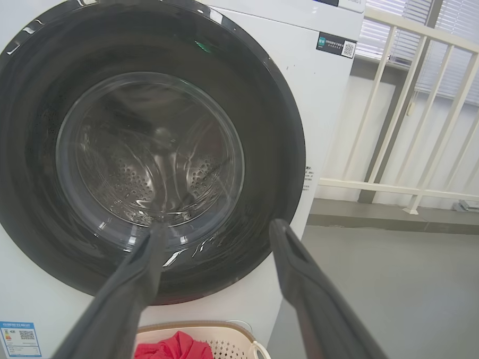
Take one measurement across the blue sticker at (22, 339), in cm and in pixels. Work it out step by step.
Actual span ≈ 6.7 cm
Opposite edges: (3, 339), (36, 339)
Span in the image = 36 − 3 = 33 px
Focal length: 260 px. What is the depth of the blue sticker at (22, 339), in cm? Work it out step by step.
Depth = focal length × actual span ÷ span in the image = 260 × 6.7 ÷ 33 = 52.8 cm
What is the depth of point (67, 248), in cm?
41.1
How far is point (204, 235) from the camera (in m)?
0.49
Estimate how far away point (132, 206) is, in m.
0.48
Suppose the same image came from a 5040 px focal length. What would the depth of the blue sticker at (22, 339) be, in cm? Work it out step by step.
Depth = focal length × actual span ÷ span in the image = 5040 × 6.7 ÷ 33 = 1023.3 cm
